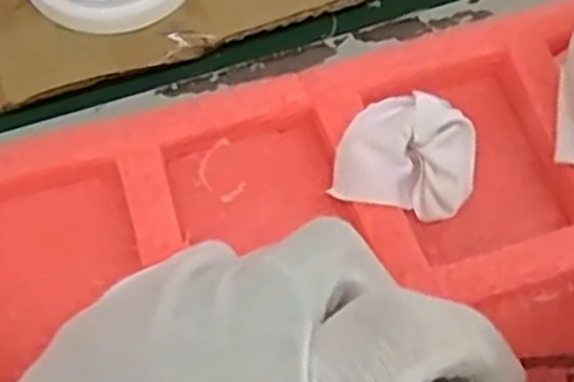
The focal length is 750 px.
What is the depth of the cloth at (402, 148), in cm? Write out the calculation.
Opposite edges: (334, 156), (475, 156)
Physical size ≈ 4.6 cm
Size in the image = 475 − 334 = 141 px
Distance = focal length × physical size / size in the image = 750 × 4.6 / 141 = 24.5 cm
